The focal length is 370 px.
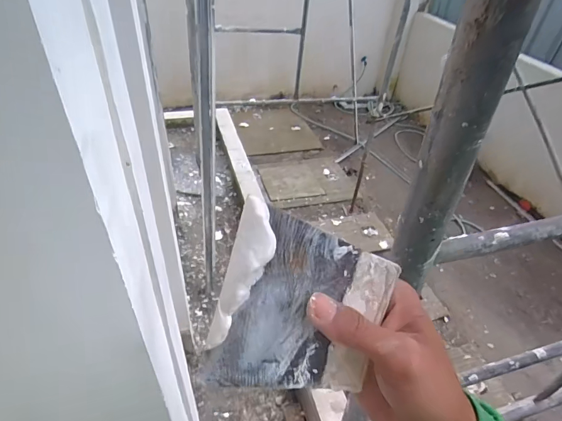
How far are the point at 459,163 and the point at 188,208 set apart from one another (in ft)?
6.439

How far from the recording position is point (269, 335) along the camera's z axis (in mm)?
213

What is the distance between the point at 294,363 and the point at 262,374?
0.020 m

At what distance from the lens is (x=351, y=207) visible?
9.322 feet

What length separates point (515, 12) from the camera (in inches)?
8.22

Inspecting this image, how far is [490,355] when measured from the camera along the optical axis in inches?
80.64

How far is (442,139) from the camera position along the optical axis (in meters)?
0.266

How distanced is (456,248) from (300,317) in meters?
0.238

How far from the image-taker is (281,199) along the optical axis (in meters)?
2.904

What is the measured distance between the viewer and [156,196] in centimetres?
97.8

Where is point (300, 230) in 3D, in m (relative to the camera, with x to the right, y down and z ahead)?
(0.011, 0.012, 0.211)

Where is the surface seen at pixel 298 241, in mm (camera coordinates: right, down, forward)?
(10, 18, 212)

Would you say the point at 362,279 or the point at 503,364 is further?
the point at 503,364

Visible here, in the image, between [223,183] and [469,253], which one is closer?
[469,253]

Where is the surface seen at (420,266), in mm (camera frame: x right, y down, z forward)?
(132, 54, 349)

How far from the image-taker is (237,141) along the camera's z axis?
2479 millimetres

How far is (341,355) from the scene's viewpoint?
0.221m

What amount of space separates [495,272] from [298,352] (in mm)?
2619

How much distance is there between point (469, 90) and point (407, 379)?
0.183 m

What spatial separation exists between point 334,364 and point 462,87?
0.195 metres

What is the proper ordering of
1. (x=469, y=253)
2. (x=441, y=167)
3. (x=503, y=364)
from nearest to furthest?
(x=441, y=167) < (x=469, y=253) < (x=503, y=364)

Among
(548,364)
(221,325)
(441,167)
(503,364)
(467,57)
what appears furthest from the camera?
(548,364)

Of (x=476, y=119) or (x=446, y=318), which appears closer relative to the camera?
(x=476, y=119)
